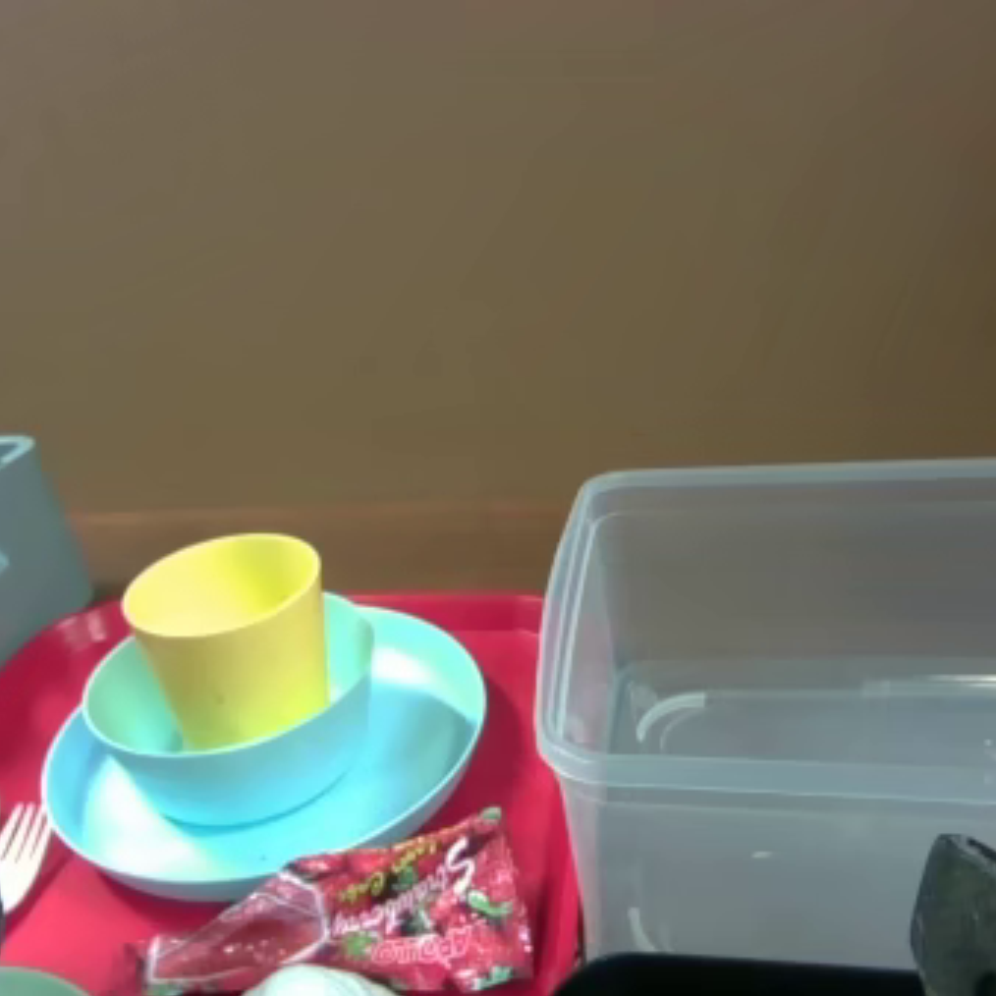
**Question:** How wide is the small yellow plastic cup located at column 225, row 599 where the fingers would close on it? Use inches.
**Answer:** About 2.6 inches

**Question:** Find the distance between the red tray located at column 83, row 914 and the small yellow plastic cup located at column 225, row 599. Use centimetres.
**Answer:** About 12.4 centimetres

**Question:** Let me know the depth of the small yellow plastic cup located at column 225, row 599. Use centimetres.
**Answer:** About 37.6 centimetres

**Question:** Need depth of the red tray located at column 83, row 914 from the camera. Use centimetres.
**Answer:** About 34.1 centimetres

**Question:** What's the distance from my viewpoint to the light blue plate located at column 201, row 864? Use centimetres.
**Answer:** About 34.7 centimetres

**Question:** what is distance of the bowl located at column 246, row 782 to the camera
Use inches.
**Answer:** About 13.6 inches

